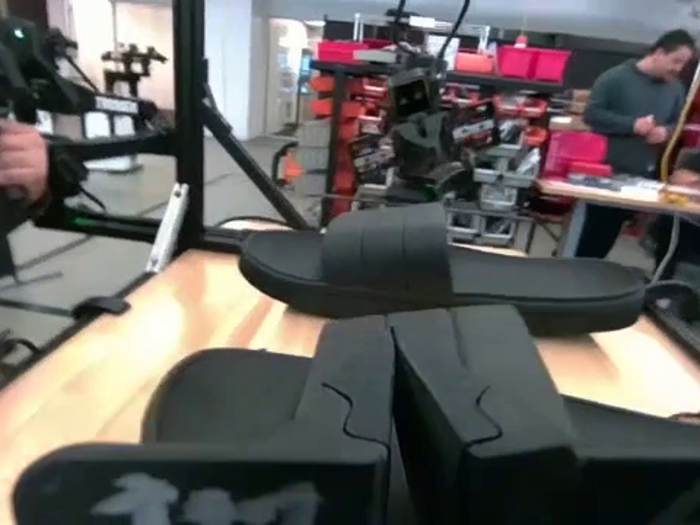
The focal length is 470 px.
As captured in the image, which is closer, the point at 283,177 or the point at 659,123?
the point at 659,123

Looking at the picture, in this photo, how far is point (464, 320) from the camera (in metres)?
0.163

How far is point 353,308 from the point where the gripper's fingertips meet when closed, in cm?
17.4

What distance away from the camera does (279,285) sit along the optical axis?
273 mm

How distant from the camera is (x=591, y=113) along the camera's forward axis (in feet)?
6.972

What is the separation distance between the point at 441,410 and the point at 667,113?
2669 mm

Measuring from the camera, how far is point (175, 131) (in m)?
0.680

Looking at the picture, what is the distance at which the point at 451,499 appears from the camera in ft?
0.212

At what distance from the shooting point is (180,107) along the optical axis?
664 mm

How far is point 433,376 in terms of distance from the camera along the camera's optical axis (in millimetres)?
77

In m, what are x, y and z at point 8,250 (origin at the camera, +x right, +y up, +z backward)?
(-1.472, 0.053, -1.986)

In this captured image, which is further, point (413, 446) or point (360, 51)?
point (360, 51)

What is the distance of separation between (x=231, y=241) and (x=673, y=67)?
7.665 ft

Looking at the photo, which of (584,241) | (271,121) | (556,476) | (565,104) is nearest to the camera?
(556,476)

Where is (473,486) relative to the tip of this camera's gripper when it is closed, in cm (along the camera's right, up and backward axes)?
(0.6, -0.8, 5.3)

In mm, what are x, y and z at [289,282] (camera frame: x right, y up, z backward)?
(-35, -11, -272)

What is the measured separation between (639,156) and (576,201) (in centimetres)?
46.0

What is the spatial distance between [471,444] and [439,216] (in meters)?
0.237

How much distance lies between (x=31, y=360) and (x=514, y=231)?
189.7 cm

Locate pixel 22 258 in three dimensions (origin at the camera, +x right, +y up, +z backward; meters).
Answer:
(-1.591, 0.017, -2.246)

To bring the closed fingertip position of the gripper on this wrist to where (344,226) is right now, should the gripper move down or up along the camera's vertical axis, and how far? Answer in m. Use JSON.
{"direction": "up", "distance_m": 0.040}

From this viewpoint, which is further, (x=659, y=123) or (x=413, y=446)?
(x=659, y=123)

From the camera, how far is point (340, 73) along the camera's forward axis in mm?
2188

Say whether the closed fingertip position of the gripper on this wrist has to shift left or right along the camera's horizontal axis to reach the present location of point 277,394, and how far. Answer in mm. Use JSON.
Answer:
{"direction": "left", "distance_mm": 35}

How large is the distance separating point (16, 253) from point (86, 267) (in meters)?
0.397

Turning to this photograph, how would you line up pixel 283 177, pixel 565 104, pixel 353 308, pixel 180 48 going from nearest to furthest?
pixel 353 308 → pixel 180 48 → pixel 565 104 → pixel 283 177

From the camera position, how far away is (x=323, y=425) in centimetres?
6.1
